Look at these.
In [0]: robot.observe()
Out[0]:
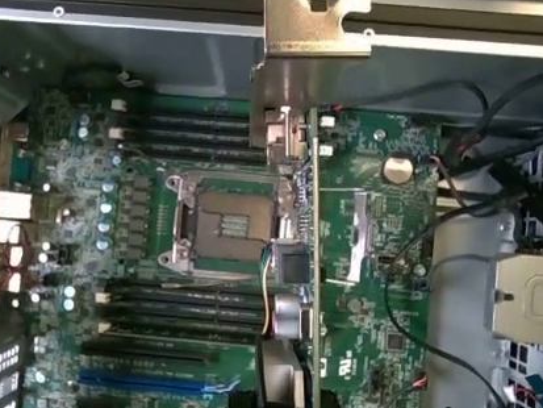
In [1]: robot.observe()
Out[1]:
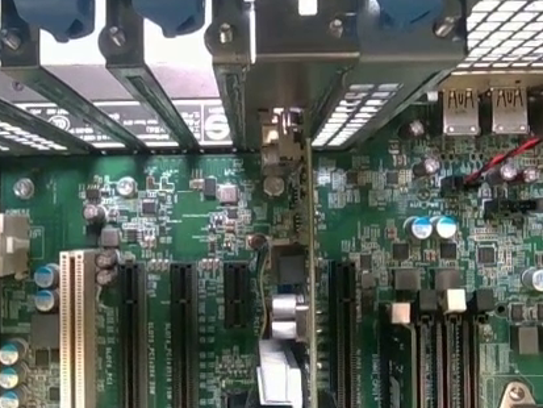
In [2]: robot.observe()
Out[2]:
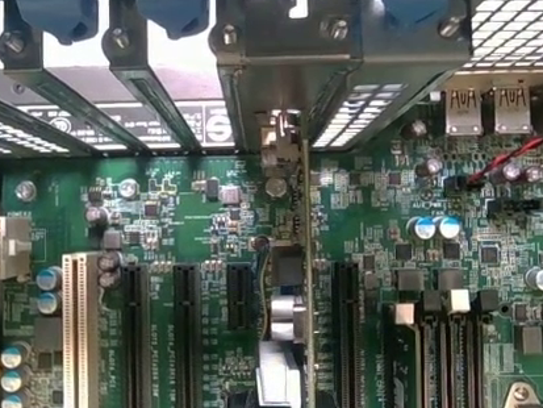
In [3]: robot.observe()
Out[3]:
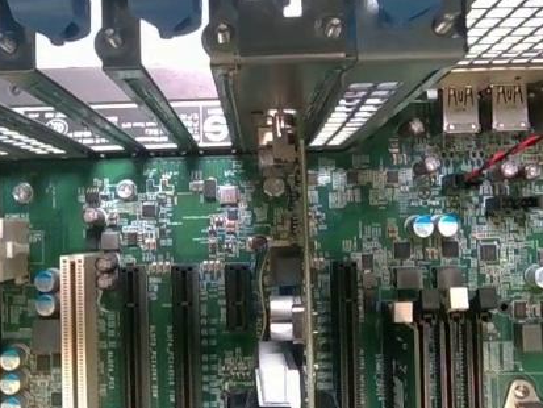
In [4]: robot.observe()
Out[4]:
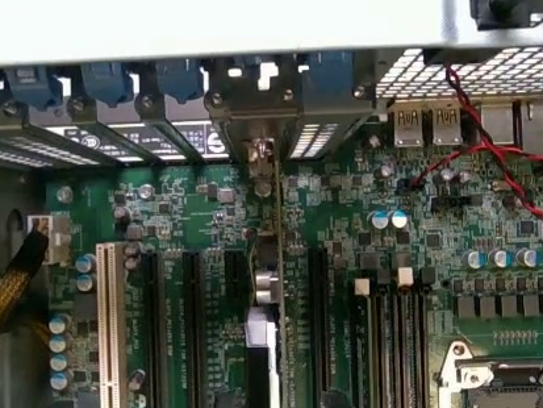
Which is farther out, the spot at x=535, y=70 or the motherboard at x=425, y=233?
The motherboard at x=425, y=233, it's more distant.

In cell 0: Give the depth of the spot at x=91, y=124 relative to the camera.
Approximately 0.373 m.

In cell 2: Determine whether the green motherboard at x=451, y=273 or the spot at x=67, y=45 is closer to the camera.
The closer one is the spot at x=67, y=45.

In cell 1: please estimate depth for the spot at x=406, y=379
It's about 0.202 m away.

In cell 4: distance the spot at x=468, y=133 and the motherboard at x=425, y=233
I get 0.052 m.

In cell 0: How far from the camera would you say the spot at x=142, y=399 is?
The camera is 0.363 m from the spot at x=142, y=399.

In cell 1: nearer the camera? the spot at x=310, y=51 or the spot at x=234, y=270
Should be the spot at x=310, y=51.

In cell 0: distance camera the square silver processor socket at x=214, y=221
Close to 0.370 m.

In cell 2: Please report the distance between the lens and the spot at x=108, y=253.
The depth is 0.200 m.

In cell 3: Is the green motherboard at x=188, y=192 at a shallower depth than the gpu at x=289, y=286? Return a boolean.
False

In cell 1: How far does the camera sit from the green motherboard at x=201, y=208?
Maybe 0.206 m.

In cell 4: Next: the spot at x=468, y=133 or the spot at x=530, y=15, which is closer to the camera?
It's the spot at x=530, y=15.

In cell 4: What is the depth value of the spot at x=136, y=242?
Looks like 0.254 m.

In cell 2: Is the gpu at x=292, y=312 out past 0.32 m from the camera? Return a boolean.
False

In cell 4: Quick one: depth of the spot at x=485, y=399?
I'd estimate 0.256 m.

